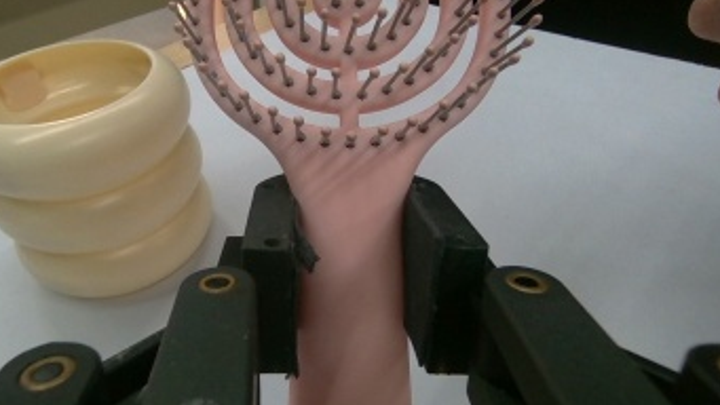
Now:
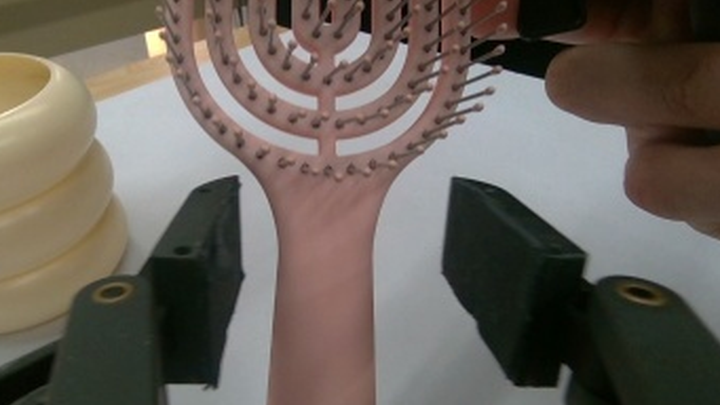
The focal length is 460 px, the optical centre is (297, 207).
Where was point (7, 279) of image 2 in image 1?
[115, 249]
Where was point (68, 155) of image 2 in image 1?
[169, 136]
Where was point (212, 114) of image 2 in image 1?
moved
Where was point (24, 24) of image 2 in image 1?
[63, 0]
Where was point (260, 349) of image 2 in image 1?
hidden
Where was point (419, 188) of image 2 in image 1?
[477, 164]
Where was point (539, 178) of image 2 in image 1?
[597, 153]
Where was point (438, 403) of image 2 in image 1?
hidden
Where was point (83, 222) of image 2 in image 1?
[178, 197]
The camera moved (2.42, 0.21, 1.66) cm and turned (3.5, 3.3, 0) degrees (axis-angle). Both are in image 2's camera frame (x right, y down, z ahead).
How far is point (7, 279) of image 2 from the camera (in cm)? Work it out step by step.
In image 1: (115, 249)
Lens distortion: small
Corrected for the turn = (115, 249) rotated by (-3.5, -3.3, 0) degrees = (82, 279)
Disparity in x = 82 − 7 = 75 px
Pixels from centre = 82 − 297 = -215 px
Depth = (focal length × move right − pixels from centre × move ahead) ÷ disparity = (460 × 2.42 − (-215) × 1.66) ÷ 75 = (1113.2 − (-356.9)) ÷ 75 = 1470.1 ÷ 75 = 19.6 cm
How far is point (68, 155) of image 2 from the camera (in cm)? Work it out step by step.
In image 1: (169, 136)
Lens distortion: small
Corrected for the turn = (169, 136) rotated by (-3.5, -3.3, 0) degrees = (141, 164)
Disparity in x = 141 − 68 = 73 px
Pixels from centre = 141 − 297 = -156 px
Depth = (focal length × move right − pixels from centre × move ahead) ÷ disparity = (460 × 2.42 − (-156) × 1.66) ÷ 73 = (1113.2 − (-258.96)) ÷ 73 = 1372.16 ÷ 73 = 18.8 cm
